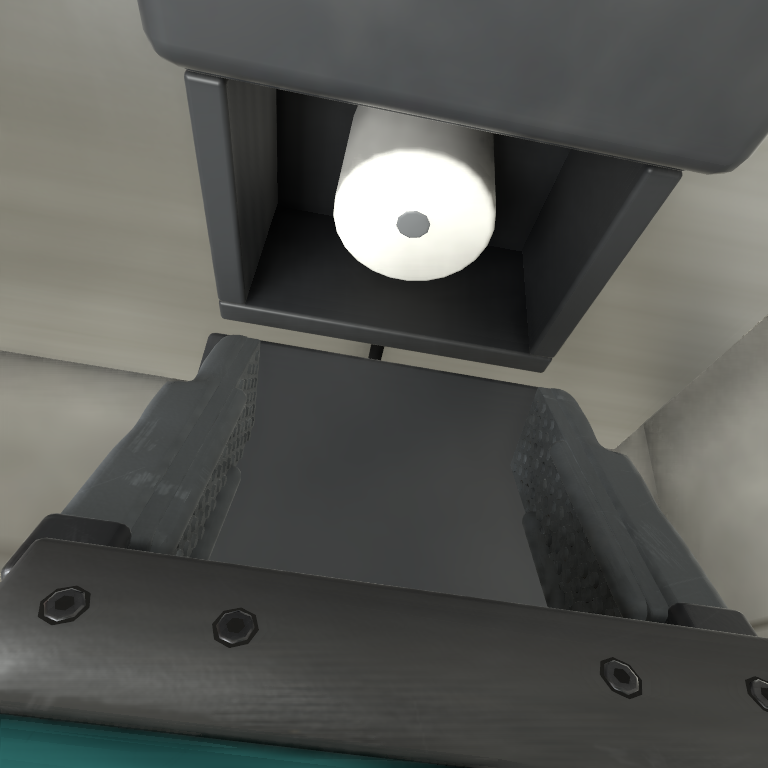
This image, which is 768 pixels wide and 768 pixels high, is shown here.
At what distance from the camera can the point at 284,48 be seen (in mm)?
118

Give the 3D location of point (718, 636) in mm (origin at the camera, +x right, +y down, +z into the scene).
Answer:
(43, 32, 68)

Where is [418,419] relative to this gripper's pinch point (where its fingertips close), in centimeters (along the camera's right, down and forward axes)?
(1.2, 0.8, 6.5)

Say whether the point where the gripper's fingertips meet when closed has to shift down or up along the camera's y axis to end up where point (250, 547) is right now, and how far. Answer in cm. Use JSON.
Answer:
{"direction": "down", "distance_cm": 5.2}

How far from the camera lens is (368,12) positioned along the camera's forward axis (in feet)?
0.363

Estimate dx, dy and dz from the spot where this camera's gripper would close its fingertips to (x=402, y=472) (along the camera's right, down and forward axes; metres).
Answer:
(0.005, 0.028, 0.056)

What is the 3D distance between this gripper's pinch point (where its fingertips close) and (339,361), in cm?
7.5

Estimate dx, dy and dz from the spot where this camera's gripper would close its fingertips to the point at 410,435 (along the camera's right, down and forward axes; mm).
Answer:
(8, 15, 62)

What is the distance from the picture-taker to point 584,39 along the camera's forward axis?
0.111 meters

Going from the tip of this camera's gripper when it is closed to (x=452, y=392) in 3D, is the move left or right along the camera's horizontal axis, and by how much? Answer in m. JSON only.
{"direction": "right", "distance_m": 0.026}

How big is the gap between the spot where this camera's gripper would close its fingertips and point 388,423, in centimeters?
6.4

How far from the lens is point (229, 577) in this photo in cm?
6.3

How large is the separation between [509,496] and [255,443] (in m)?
0.101

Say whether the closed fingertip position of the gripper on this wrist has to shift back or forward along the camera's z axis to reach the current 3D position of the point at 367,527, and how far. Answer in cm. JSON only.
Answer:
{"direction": "forward", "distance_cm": 4.6}

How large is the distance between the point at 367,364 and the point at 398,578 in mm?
86

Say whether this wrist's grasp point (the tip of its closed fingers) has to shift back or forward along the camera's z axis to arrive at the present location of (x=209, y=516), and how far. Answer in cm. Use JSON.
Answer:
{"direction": "back", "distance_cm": 3.9}

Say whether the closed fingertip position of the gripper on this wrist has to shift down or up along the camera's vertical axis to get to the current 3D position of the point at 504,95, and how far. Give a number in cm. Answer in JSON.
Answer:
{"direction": "up", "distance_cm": 7.2}

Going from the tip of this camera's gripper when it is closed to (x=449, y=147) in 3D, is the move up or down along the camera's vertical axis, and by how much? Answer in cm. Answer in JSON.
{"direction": "up", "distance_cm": 8.4}

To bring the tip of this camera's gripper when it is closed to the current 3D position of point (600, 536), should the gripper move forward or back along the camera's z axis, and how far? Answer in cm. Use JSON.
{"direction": "back", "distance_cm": 5.5}

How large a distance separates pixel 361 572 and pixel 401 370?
0.270 ft
